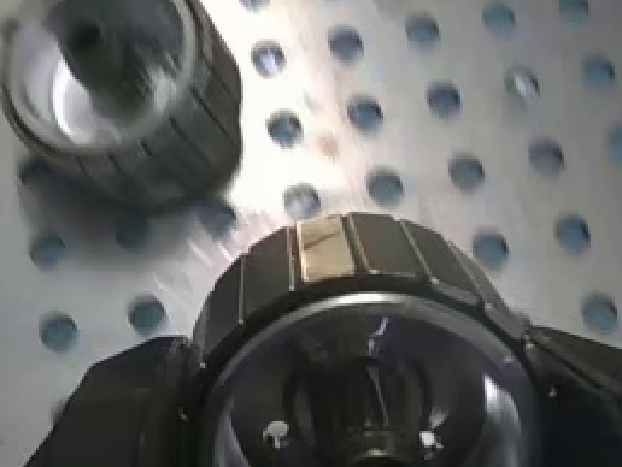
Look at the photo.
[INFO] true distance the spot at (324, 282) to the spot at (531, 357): 2.1 centimeters
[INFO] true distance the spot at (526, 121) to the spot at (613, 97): 1.6 centimeters
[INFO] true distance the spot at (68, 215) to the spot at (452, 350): 8.9 centimeters
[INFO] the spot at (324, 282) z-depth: 9.3 centimeters
